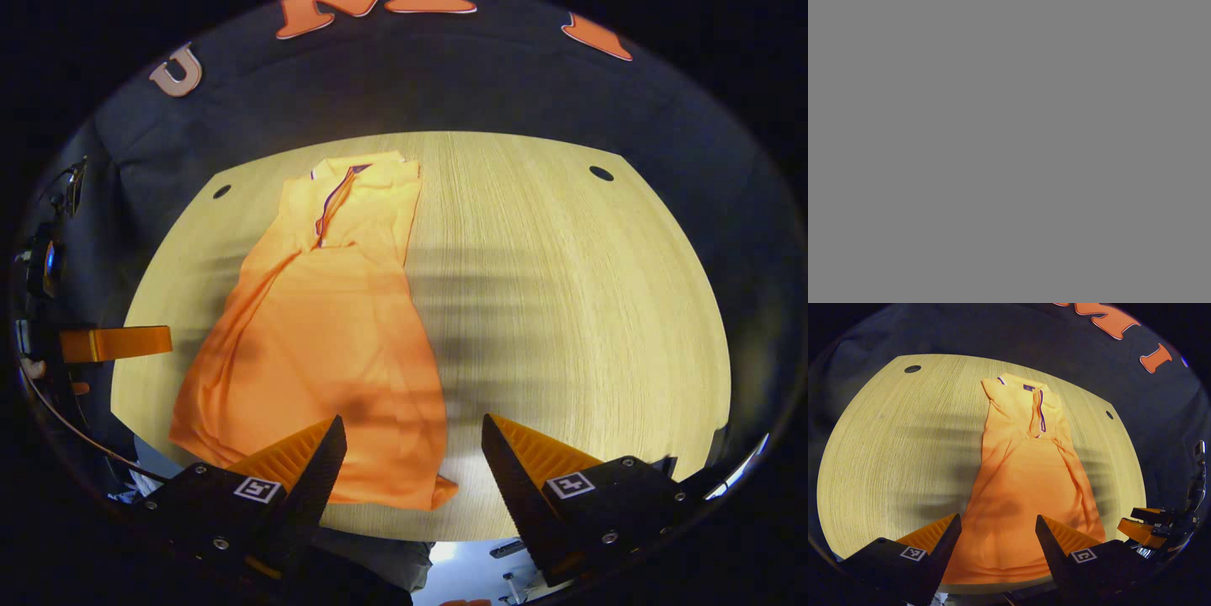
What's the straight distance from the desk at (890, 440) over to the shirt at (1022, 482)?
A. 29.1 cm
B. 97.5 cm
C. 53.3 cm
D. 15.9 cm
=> A
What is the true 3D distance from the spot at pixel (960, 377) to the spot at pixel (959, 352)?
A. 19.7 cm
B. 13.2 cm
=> A
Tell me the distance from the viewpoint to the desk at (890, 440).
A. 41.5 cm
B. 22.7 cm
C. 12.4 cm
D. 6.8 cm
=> B
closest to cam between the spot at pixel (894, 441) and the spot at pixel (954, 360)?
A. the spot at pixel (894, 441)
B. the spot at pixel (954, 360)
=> A
